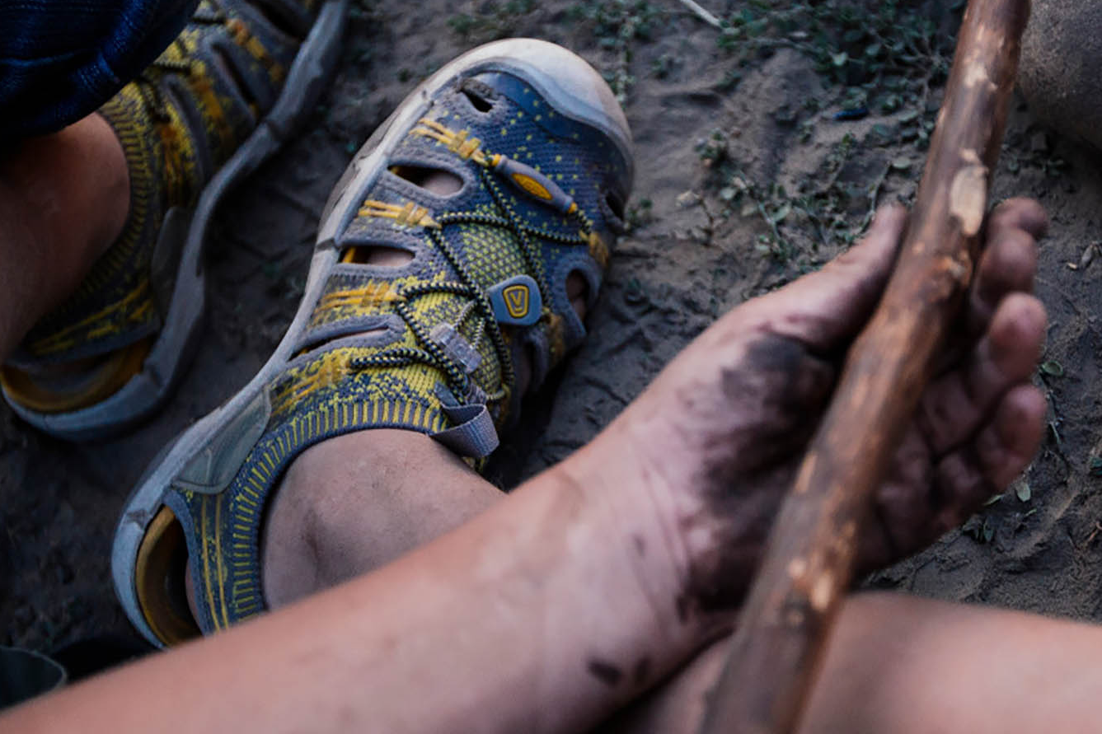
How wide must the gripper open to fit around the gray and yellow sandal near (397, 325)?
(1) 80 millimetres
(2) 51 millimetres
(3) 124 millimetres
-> 1
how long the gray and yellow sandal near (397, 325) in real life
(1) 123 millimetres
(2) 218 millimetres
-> 2
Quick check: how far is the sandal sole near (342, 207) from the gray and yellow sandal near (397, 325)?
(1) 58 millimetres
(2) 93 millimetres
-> 1
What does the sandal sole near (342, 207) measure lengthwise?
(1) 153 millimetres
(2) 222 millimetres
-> 2
